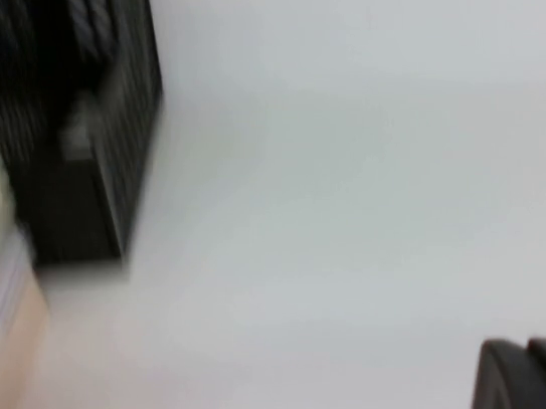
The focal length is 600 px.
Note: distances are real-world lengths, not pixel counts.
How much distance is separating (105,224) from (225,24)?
0.926 feet

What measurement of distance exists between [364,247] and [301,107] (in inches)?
8.47

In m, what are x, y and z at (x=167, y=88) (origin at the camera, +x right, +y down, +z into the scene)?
(-0.101, -0.111, 0.585)

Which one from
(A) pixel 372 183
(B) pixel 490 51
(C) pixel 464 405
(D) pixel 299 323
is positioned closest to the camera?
(C) pixel 464 405

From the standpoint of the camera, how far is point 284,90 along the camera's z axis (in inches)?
23.14

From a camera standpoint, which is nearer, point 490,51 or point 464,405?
point 464,405

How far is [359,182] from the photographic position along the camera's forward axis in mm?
448

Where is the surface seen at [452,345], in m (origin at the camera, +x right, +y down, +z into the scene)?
(0.093, 0.073, 0.311)

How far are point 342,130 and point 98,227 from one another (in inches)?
9.83

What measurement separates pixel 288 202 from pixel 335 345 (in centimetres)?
13.9

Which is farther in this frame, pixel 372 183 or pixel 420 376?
pixel 372 183

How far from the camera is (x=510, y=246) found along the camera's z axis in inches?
14.88

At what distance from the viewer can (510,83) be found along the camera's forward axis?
58.3 cm

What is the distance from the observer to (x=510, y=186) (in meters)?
0.44

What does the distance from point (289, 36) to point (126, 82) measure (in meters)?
0.21

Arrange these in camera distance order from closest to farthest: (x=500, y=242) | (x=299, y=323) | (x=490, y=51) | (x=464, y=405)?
(x=464, y=405)
(x=299, y=323)
(x=500, y=242)
(x=490, y=51)

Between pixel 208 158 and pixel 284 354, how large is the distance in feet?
0.72

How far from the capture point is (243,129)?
1.731 feet

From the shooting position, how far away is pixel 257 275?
0.36 metres

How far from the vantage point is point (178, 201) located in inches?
17.09

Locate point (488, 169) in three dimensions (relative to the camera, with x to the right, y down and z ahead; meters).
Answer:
(0.162, -0.026, 0.458)

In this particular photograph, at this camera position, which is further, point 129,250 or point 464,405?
point 129,250

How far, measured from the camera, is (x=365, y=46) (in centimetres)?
57.0
